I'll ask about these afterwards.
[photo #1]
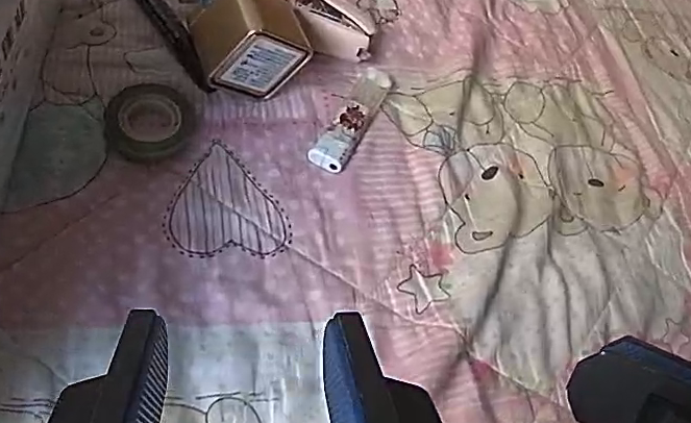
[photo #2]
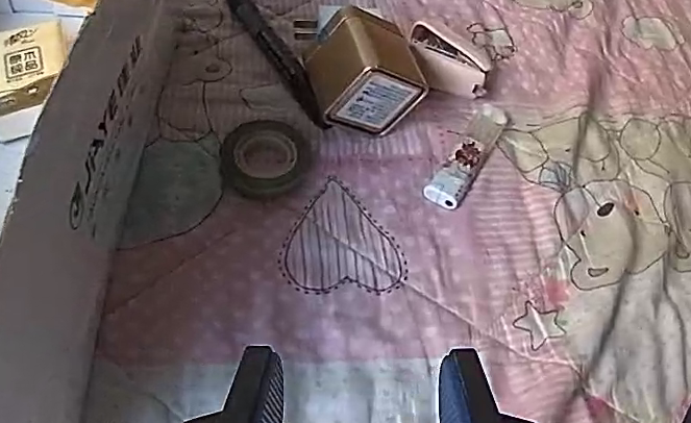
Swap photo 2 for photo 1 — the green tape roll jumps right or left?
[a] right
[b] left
b
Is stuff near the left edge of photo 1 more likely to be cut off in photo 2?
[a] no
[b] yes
a
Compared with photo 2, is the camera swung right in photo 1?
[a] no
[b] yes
b
